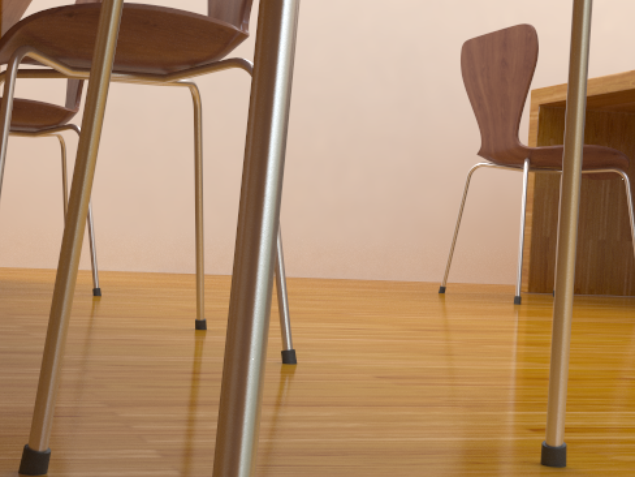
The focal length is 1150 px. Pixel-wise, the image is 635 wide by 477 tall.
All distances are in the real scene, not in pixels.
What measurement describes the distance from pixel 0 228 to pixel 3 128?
2.35m

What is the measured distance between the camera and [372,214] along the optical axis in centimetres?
395

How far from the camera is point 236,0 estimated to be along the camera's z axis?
147 centimetres

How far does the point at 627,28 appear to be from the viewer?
4.28 metres

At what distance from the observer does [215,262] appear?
3759mm

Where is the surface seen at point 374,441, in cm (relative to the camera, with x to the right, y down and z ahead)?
(4, 15, 86)

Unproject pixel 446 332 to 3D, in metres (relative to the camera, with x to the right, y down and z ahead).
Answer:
(0.21, 0.15, 1.90)

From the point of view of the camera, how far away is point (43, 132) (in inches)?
97.8

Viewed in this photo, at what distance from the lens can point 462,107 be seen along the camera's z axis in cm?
405

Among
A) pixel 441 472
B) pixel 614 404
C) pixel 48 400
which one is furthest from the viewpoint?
pixel 614 404

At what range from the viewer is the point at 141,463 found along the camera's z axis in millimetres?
732

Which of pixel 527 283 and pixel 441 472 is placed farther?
pixel 527 283

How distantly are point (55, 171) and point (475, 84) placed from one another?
1.33 m

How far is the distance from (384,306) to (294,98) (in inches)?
58.7

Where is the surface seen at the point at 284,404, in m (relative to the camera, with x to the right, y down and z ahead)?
(-0.03, 0.15, 1.02)

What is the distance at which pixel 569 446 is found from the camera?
89cm

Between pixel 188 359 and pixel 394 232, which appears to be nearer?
pixel 188 359

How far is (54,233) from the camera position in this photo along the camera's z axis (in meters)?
3.57

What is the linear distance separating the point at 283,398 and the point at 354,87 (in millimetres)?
2933

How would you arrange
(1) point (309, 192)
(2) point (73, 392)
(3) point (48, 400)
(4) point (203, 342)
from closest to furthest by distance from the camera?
(3) point (48, 400)
(2) point (73, 392)
(4) point (203, 342)
(1) point (309, 192)

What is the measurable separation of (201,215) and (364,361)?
1.33ft

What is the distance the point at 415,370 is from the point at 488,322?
87 centimetres
